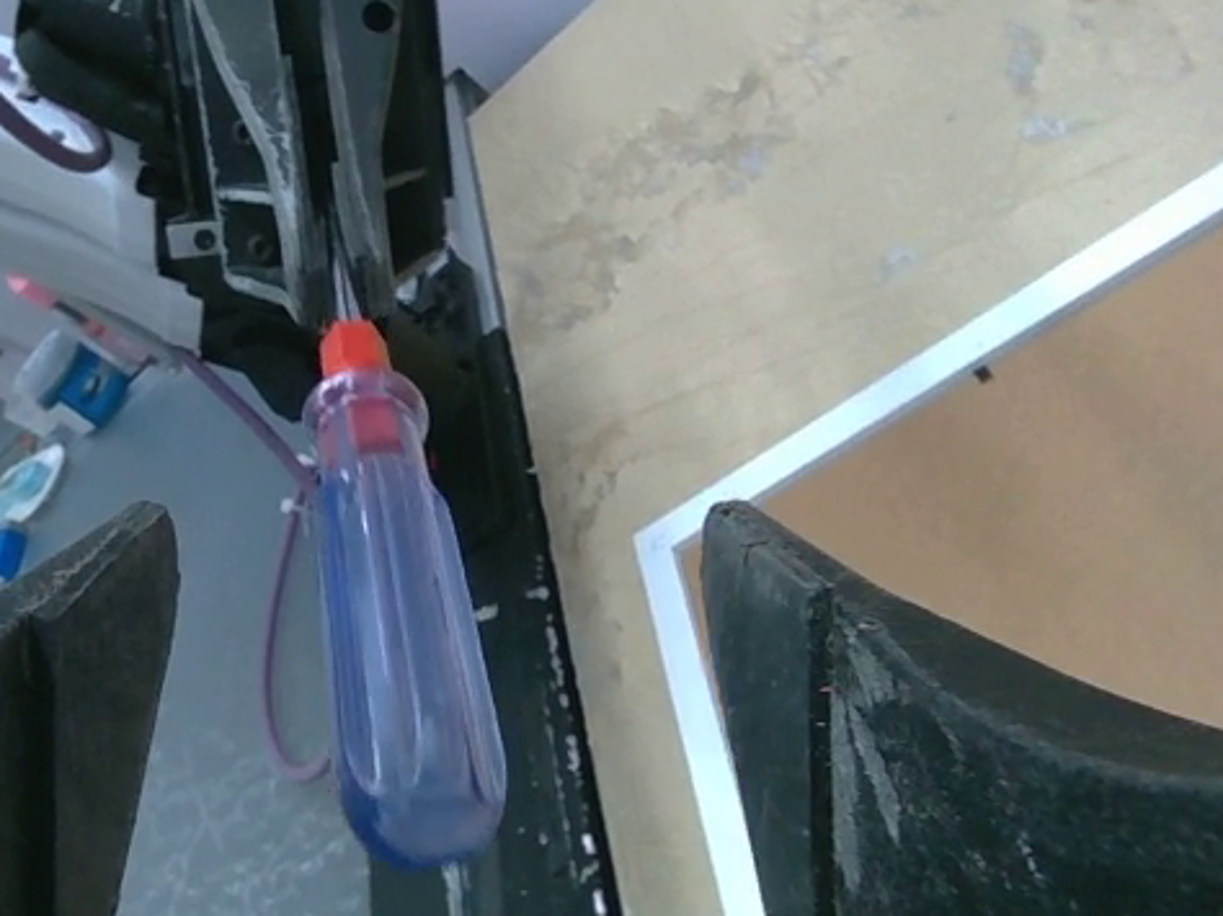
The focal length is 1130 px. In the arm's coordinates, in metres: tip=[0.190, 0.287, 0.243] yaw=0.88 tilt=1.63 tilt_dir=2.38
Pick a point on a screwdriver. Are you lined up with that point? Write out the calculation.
Screwdriver: pixel (419, 759)
Where the gripper would land if lowered vertically: (439, 520)
Error right in the image ≈ 0.000 m
Error up in the image ≈ -0.035 m
Image right, in the arm's axes = (cos(yaw), sin(yaw)) = (cos(0.88), sin(0.88)) = (0.637, 0.771)
Image up, in the arm's axes = (-sin(yaw), cos(yaw)) = (-0.771, 0.637)
Move = error right × image right + error up × image up = 0.000 × (0.637, 0.771) + (-0.035) × (-0.771, 0.637) = (0.027, -0.022) m
Goal = tip + move = (0.190, 0.287) + (0.027, -0.022) = (0.217, 0.265) m
Length of the move = √(0.027² + (-0.022)²) = 0.035 m
Lined up (within 0.02 m)? 0.035 ≥ 0.02, so no
